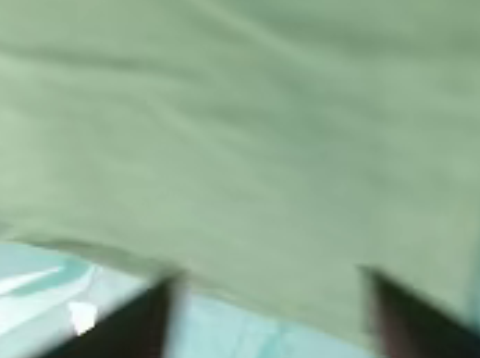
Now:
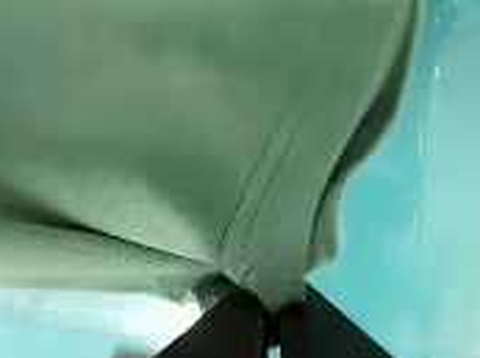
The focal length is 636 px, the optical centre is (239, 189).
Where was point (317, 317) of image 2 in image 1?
on the gripper
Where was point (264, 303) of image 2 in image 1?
on the gripper
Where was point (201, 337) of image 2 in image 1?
on the gripper
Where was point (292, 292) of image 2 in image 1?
on the gripper
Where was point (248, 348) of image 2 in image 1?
on the gripper
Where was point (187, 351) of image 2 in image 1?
on the gripper
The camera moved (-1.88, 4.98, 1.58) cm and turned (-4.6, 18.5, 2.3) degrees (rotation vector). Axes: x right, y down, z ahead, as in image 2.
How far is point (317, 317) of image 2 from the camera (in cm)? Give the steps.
In image 1: it moves with the camera, so can't triangulate
Depth by eye ≈ 13.4 cm
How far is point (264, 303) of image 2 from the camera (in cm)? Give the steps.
In image 1: it moves with the camera, so can't triangulate
Depth by eye ≈ 14.2 cm
